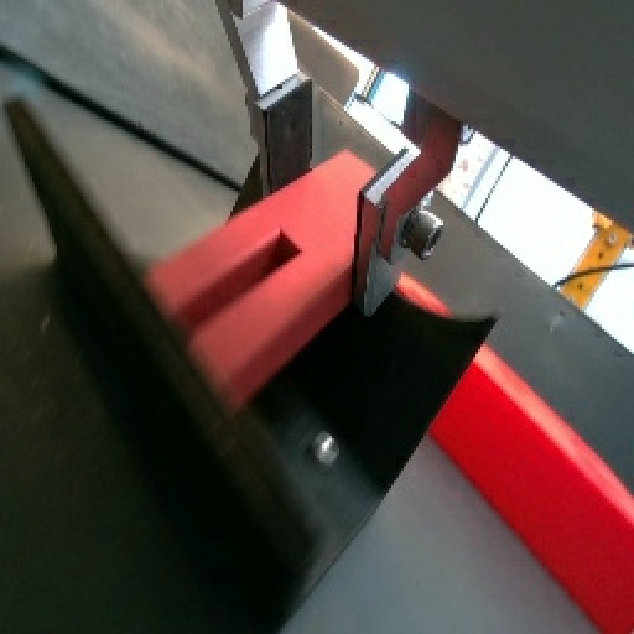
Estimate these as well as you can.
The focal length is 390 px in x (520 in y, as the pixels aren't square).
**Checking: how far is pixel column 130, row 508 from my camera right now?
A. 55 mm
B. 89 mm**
B. 89 mm

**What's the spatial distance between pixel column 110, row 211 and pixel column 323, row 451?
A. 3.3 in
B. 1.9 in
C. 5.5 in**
C. 5.5 in

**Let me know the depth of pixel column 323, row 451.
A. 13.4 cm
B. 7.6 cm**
A. 13.4 cm

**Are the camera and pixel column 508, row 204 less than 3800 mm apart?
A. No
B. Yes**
B. Yes

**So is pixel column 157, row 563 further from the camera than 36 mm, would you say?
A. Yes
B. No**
A. Yes

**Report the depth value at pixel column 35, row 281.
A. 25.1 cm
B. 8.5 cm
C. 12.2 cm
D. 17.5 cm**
C. 12.2 cm

